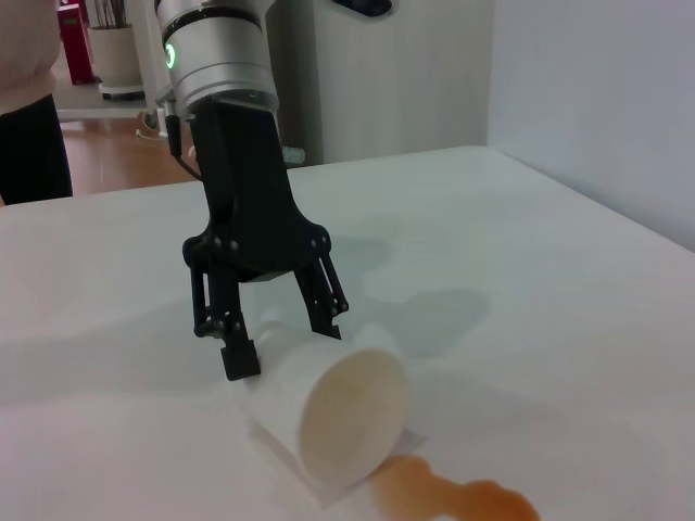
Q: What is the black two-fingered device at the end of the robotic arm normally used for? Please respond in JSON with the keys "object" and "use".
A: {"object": "robotic gripper", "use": "grasping and moving objects"}
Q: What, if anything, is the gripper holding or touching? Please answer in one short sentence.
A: The gripper is touching a white cup that is lying on its side.
Q: Is it the spot at (x=639, y=255) or the cup at (x=337, y=418) that's farther from the camera?
A: spot at (x=639, y=255)
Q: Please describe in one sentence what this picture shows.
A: A robotic arm with a black gripper is positioned at a white cup lying on its side on a white surface, with a brownish-orange spill near the cup's mouth.
